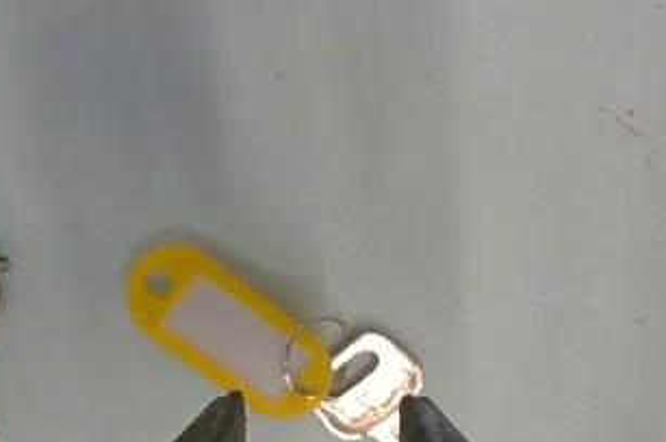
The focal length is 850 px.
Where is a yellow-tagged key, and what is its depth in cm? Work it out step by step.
Pixel: (194, 308)
Opposite edges: (135, 265), (322, 398)
Span in pixels = √((322 - 135)² + (398 - 265)²) = 229 px
Physical span ≈ 5.1 cm
Distance from the camera = focal length × physical span / span in pixels = 850 × 5.1 / 229 = 18.9 cm
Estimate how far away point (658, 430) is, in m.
0.201
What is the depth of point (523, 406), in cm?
19.7
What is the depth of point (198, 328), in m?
0.185
